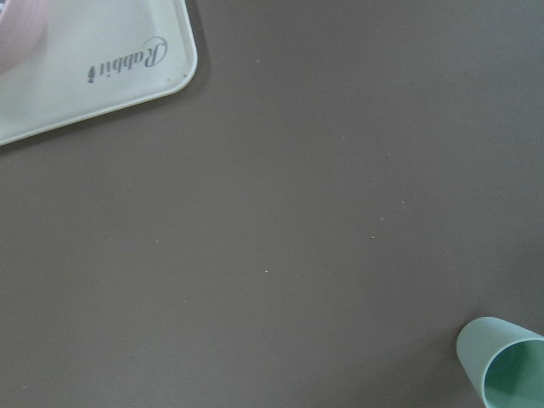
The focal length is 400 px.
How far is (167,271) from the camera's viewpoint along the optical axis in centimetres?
39.8

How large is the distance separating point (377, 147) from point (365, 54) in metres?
0.089

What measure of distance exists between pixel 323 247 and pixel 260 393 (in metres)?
0.159

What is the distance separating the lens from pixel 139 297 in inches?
15.78

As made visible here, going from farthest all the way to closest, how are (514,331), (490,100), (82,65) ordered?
(82,65)
(490,100)
(514,331)

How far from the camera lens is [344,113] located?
379 millimetres

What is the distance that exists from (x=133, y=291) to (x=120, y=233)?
0.061m

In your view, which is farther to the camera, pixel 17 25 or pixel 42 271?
pixel 42 271

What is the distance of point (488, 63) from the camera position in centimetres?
36.6

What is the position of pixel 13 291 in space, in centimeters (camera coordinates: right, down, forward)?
(-27.2, 9.0, 41.3)

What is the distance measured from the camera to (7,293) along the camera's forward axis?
1.358 ft

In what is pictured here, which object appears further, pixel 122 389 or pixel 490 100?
pixel 122 389

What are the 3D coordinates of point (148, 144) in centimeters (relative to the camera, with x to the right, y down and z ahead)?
(-12.5, -6.2, 39.7)

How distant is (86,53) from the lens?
1.303 ft

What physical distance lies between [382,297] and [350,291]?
0.102 ft

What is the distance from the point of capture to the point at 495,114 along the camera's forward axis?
1.202 feet

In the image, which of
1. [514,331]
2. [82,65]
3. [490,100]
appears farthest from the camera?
[82,65]

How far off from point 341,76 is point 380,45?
4.7 centimetres

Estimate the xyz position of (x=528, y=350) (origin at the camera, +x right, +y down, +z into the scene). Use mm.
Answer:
(232, 131, 356)

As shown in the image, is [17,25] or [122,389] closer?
[17,25]

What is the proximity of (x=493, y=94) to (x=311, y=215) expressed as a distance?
202 mm

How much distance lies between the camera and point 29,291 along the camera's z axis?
412mm

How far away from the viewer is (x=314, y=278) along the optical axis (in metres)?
0.385
